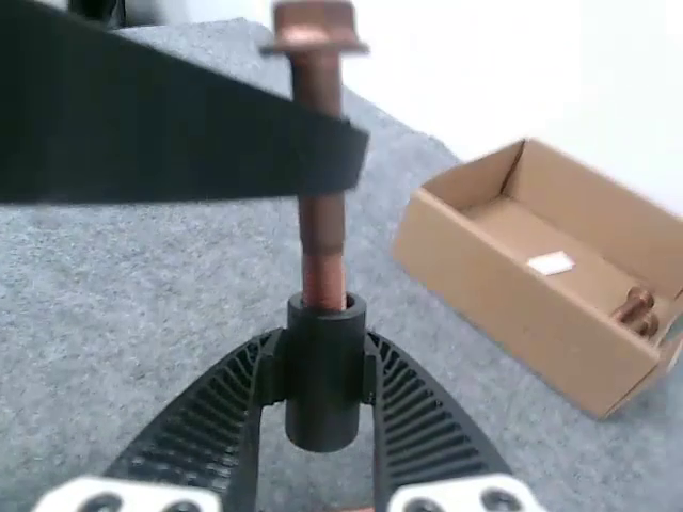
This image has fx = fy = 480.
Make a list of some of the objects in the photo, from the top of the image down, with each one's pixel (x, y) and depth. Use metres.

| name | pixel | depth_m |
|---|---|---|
| cardboard box | [537, 248] | 0.439 |
| white paper piece | [555, 262] | 0.426 |

